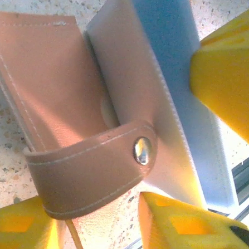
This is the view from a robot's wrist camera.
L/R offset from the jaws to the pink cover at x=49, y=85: Left 1.9cm
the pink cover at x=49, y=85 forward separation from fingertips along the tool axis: 0.8cm
